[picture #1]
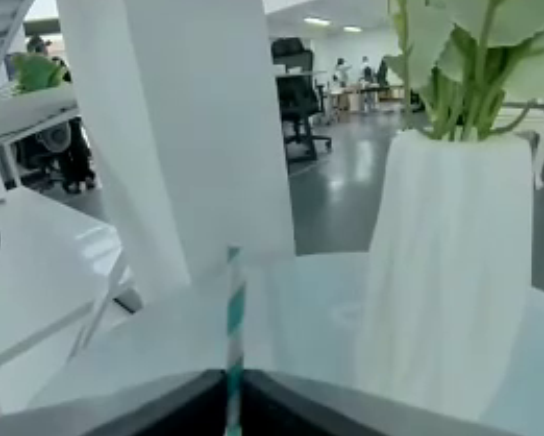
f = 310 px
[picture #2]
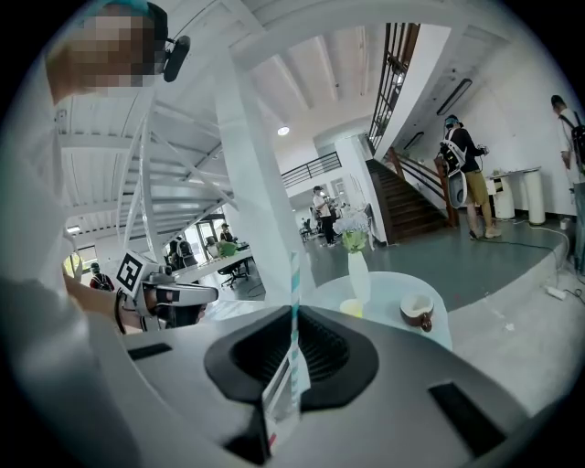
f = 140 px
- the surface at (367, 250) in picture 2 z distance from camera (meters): 2.320
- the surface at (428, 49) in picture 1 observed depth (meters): 0.087
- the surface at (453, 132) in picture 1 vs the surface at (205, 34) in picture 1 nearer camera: surface at (453, 132) in picture 1
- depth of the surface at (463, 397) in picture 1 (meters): 0.113
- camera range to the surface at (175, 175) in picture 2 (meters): 0.933
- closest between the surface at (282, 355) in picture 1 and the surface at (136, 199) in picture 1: surface at (282, 355) in picture 1
